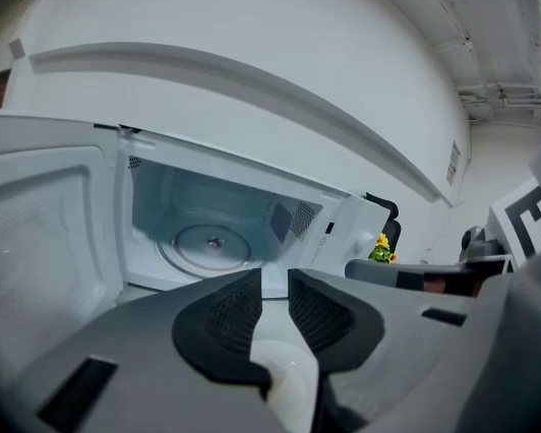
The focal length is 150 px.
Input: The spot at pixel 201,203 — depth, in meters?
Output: Somewhere near 0.437 meters.
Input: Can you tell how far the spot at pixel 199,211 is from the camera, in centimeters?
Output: 43.8 centimeters or so.
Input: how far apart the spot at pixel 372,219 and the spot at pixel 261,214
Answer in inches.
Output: Around 12.9 inches, point to point.
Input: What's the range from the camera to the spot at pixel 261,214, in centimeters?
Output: Looks like 49.2 centimeters.
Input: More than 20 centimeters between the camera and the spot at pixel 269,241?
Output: yes
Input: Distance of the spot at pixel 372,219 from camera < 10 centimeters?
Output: no
